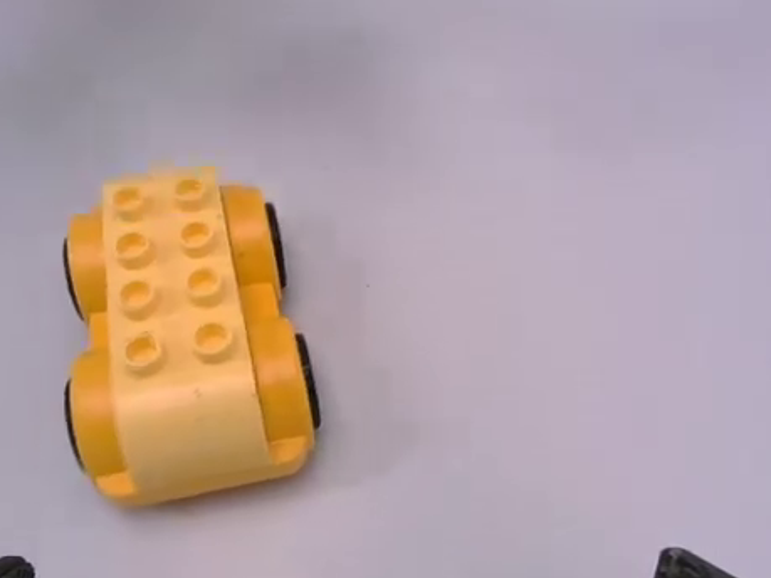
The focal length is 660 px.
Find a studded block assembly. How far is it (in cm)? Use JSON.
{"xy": [188, 399], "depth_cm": 14.7}
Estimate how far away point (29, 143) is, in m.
0.242
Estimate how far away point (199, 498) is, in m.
0.173
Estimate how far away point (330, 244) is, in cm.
21.9
